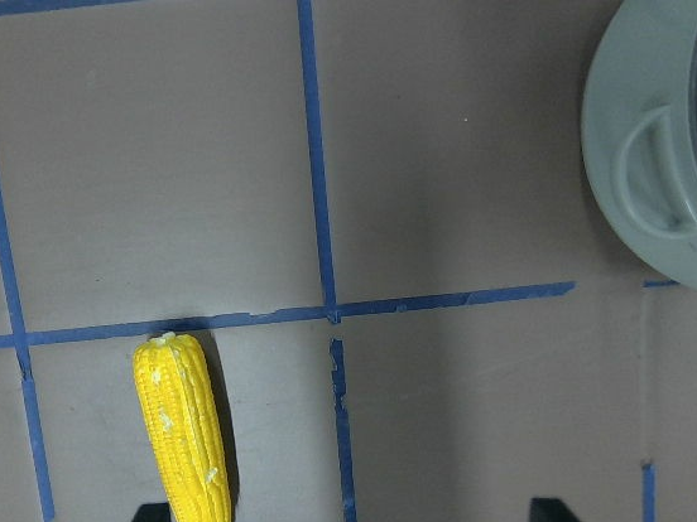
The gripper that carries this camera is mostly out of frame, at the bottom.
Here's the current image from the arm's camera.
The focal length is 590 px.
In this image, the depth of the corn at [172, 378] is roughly 16.0 inches.
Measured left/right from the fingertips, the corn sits 4.1 inches left.
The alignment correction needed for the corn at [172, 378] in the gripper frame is 4.1 inches left and 0.9 inches down.
